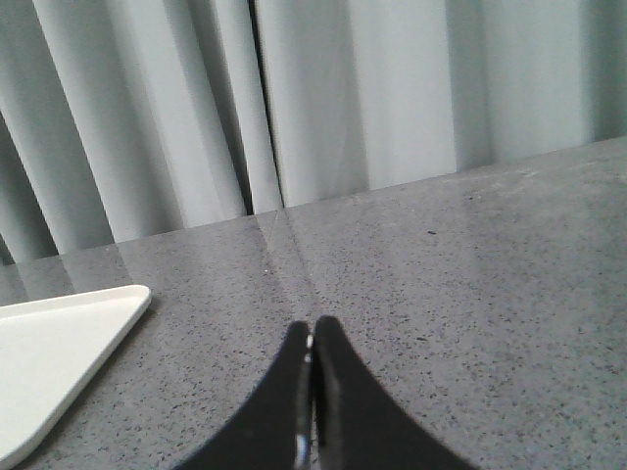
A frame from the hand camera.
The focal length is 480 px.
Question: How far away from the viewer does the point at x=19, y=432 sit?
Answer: Close to 29.8 cm.

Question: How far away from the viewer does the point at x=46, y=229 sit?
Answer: Close to 70.8 cm.

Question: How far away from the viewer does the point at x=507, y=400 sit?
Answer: Close to 24.0 cm.

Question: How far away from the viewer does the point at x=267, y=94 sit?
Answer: Close to 61.0 cm.

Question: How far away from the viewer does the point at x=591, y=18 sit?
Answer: Close to 57.9 cm.

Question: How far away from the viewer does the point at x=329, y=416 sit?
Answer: Close to 7.6 cm.

